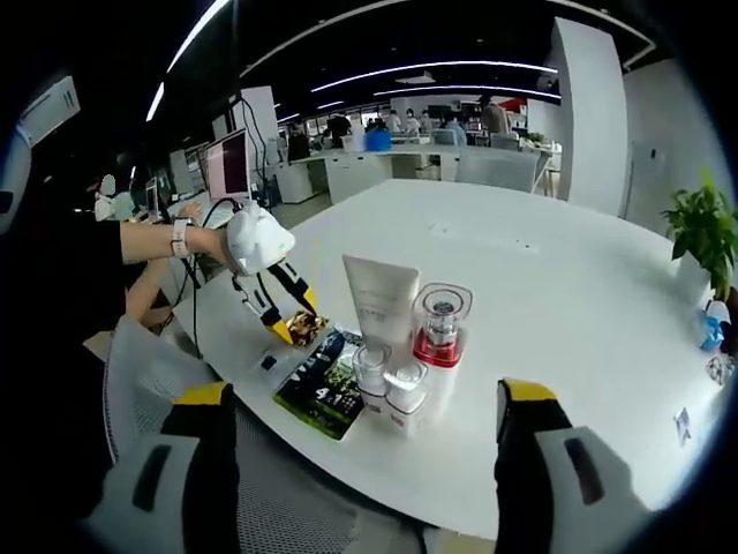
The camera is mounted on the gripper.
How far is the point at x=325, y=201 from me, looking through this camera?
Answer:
Roughly 348.5 centimeters from the viewpoint.
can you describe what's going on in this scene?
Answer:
someone is using a white hand-held gripper with yellow-tipped fingers to reach for a small shiny gold packet on a white table. next to it are a dark green packet, a white tube and a few clear-capped bottles, with a potted plant off to the right. behind the table is an office with people, desks and strip lights on a dark ceiling.
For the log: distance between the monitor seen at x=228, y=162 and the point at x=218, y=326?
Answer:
55.0 centimeters
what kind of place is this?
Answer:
an open office
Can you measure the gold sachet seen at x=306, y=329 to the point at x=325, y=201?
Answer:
Close to 338.4 centimeters.
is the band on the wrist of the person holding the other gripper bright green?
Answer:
no, it's white or pale
